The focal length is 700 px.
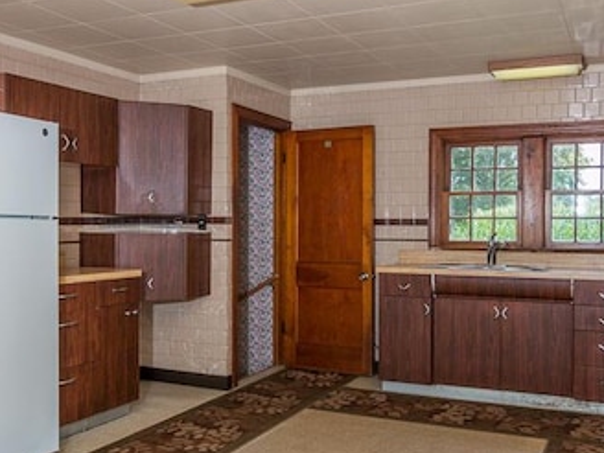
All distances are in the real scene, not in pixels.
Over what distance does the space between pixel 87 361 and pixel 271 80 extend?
2.76m

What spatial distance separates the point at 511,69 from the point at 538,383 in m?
2.18

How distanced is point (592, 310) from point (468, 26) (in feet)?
6.57

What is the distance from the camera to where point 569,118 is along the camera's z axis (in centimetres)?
530

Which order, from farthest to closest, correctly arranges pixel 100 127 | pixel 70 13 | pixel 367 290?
pixel 367 290 → pixel 100 127 → pixel 70 13

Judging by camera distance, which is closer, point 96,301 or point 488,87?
point 96,301

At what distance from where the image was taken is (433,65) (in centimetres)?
525

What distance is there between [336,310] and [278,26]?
2.61 m

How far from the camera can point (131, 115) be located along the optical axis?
4.93 meters

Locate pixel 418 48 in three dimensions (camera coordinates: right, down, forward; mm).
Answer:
(794, -1207, 4745)

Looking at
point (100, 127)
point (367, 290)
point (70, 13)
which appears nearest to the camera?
point (70, 13)

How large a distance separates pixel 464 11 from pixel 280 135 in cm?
254

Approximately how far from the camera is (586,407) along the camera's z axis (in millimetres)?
4626

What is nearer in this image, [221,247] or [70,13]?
[70,13]

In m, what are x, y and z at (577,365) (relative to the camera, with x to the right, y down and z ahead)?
(1.82, 0.92, 4.61)

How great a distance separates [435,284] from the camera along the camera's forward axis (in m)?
5.03

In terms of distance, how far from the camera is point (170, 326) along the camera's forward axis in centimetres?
545

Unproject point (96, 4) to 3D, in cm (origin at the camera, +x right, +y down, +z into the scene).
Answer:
(-111, -121, 384)

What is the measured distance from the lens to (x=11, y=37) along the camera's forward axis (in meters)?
4.50

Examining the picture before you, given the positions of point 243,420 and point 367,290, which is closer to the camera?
point 243,420

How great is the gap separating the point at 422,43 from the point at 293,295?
2509 mm

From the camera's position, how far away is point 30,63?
4.68 m

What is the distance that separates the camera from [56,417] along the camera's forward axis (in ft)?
12.3
